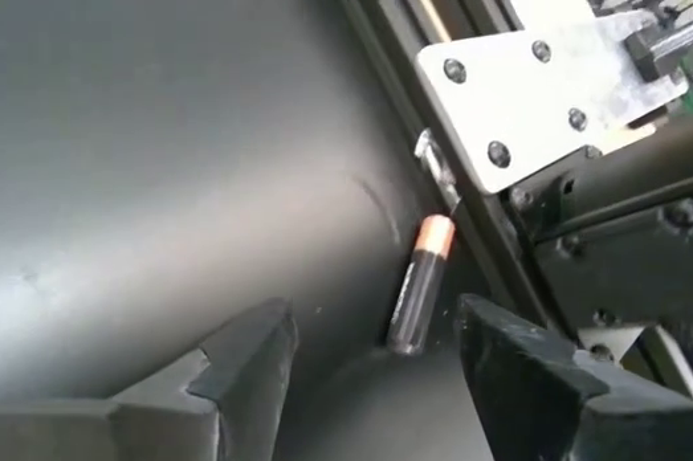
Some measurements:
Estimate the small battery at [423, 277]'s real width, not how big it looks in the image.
10 mm
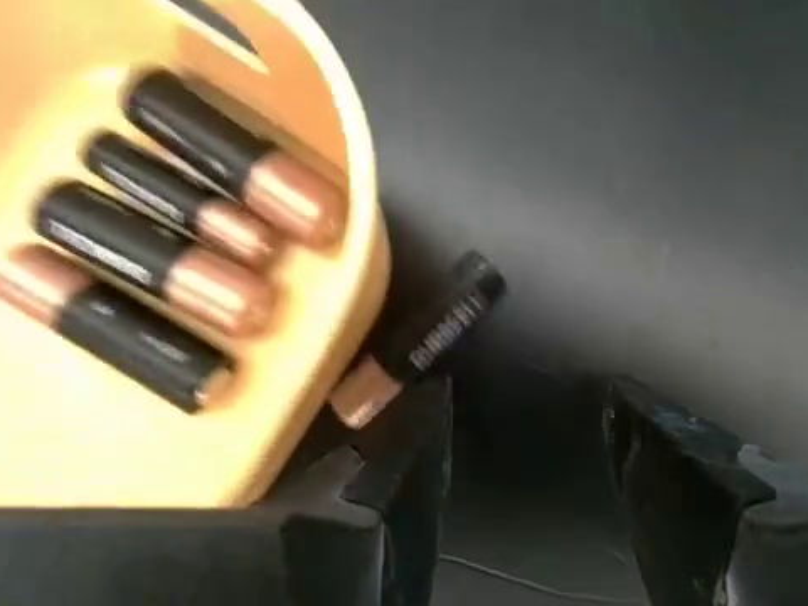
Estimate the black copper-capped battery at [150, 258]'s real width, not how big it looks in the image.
12 mm
